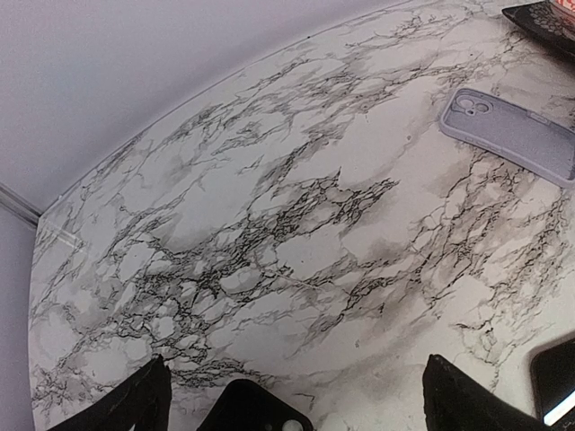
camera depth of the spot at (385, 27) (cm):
39.5
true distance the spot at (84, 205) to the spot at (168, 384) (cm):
44.0
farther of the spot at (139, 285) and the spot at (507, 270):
spot at (139, 285)
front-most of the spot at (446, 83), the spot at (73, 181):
spot at (446, 83)
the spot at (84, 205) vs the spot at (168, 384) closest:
spot at (168, 384)
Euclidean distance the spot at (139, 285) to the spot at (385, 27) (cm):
49.7
